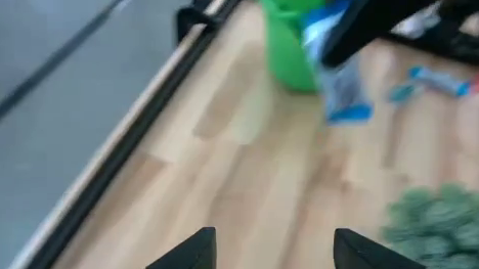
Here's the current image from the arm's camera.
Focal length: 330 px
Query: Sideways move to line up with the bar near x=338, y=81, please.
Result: Right by 4.7 cm
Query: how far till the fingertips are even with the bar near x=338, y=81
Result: 12.1 cm
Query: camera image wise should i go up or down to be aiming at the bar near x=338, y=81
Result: Up
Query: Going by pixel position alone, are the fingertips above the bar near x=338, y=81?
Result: No
